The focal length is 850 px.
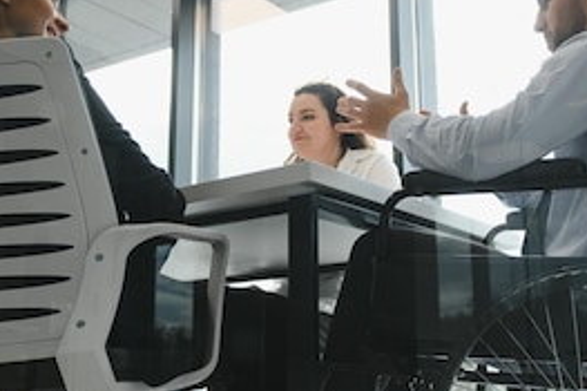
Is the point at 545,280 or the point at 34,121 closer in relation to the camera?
the point at 545,280

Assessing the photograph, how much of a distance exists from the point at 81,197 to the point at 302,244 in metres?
0.39

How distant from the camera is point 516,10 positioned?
4.29 feet

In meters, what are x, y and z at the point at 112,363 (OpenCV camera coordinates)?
(-0.29, 0.27, 1.38)

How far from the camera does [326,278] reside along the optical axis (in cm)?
144

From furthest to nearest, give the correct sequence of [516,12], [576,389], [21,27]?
[21,27]
[516,12]
[576,389]

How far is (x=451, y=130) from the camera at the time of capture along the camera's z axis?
4.40 feet

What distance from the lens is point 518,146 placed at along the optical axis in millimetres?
1240

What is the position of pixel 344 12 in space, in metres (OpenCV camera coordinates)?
(0.16, -0.58, 2.70)

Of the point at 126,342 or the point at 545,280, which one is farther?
the point at 126,342

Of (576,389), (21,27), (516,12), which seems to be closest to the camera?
(576,389)

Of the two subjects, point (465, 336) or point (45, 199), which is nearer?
point (465, 336)

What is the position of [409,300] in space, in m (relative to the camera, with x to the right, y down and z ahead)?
(0.18, 0.16, 1.31)

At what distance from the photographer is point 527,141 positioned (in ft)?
4.04

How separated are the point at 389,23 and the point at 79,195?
1.02m

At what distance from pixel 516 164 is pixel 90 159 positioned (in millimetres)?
686

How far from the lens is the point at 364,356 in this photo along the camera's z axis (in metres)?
1.36

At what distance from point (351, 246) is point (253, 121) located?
1530 millimetres

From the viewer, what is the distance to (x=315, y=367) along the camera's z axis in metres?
1.44

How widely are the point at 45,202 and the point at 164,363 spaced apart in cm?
34

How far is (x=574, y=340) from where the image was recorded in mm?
1101

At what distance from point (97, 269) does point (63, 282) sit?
0.19 ft

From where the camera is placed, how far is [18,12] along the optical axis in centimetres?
172
